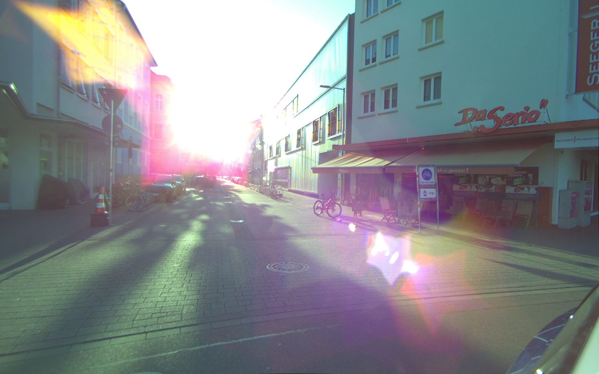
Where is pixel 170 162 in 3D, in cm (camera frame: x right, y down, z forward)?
(-1833, -297, 4531)

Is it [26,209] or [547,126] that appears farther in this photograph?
[26,209]

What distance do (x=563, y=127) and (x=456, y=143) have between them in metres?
4.13

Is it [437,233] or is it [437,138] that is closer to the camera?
[437,233]

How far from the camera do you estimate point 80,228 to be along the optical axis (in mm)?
8562

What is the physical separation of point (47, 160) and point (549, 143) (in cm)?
1948

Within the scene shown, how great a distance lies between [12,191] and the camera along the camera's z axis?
11097 mm

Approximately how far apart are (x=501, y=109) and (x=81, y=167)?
19578 mm

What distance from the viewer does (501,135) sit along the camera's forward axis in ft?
39.9

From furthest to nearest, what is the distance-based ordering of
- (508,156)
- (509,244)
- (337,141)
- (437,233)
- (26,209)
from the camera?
(337,141)
(26,209)
(508,156)
(437,233)
(509,244)

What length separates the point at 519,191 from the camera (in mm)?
11915

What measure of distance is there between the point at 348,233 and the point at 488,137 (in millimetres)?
7917

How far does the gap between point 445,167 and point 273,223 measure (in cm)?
654

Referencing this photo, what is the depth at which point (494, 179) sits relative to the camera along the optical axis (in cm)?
1259

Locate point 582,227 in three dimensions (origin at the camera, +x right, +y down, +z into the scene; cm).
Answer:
(1032, 152, 1114)

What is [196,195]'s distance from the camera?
2559cm

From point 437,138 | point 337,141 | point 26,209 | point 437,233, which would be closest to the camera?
point 437,233

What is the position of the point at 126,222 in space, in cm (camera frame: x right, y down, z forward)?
(-546, 121, 1003)

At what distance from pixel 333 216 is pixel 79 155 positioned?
1285cm

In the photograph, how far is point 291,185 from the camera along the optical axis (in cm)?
3471

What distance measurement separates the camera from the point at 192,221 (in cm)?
1117

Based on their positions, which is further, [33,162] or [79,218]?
[33,162]

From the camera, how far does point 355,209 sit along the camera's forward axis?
13.8 metres
